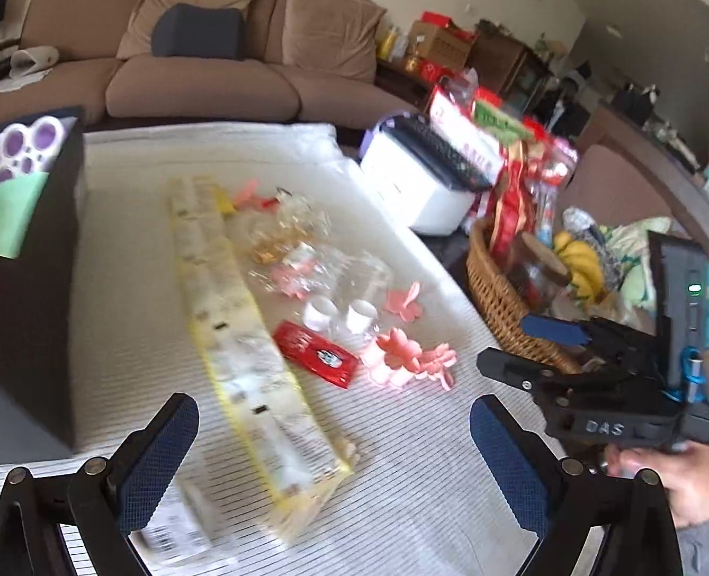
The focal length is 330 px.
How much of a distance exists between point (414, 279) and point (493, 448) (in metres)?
0.319

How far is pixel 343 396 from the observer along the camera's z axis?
9.96 inches

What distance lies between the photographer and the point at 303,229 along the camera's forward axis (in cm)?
36.0

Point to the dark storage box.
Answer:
(23,299)

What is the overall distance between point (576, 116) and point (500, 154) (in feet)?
9.858

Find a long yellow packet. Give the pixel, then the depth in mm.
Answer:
(250,353), 238 mm

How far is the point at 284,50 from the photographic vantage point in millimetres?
1174

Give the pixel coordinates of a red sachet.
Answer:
[317, 353]

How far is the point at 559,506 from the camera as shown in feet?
0.173

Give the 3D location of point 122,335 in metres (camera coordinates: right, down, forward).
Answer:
(-0.182, 0.036, 0.208)

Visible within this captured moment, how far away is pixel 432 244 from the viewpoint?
481mm

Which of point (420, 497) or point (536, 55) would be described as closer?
point (420, 497)

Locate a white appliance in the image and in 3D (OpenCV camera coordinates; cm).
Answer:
(415, 188), at (8.6, -13.9, 43.8)

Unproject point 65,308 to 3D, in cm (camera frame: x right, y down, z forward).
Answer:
(-22.8, 1.4, 18.4)

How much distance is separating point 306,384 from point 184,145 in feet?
1.312

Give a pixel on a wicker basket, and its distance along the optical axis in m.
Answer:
(500, 299), 0.356 m

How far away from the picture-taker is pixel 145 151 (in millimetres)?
373

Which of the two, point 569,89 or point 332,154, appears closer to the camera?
point 332,154

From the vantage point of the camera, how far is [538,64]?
1806 mm

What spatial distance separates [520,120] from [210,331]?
0.594m

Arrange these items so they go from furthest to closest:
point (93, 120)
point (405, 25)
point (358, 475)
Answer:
point (405, 25) > point (93, 120) > point (358, 475)

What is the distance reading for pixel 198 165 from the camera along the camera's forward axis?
40.0 cm

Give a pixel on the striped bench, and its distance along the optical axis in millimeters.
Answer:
[388,543], 179 millimeters
